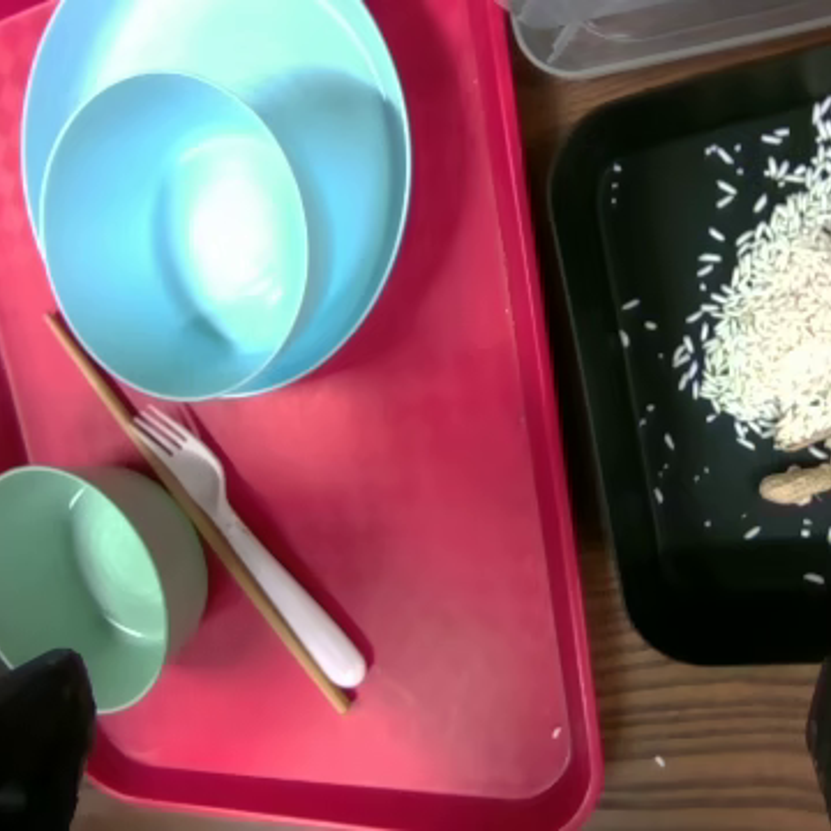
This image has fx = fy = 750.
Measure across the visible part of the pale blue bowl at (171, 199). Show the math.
True size ≈ 12.3 cm
Opposite edges: (175, 75), (175, 398)
Size in the image = 398 - 75 = 323 px
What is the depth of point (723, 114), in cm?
24.5
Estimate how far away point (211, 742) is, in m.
0.388
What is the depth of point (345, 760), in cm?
36.2
